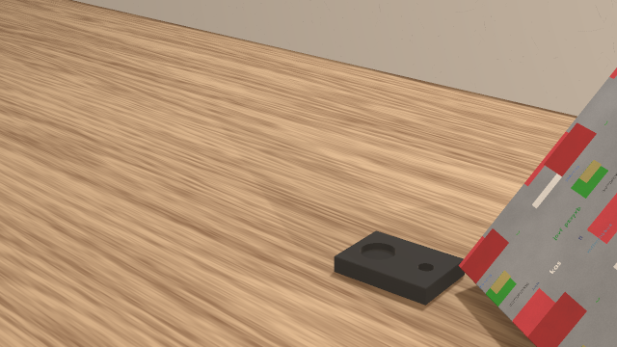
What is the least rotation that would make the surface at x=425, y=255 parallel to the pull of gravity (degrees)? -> About 90 degrees.
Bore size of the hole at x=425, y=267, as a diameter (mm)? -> About 12 mm.
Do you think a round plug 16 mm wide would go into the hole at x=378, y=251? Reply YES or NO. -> YES.
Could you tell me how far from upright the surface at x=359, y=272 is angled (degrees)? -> About 0 degrees.
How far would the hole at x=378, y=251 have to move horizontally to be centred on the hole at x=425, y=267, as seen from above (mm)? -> About 41 mm.
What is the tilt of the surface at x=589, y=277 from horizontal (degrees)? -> About 51 degrees.
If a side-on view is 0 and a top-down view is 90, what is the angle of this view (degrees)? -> About 22 degrees.
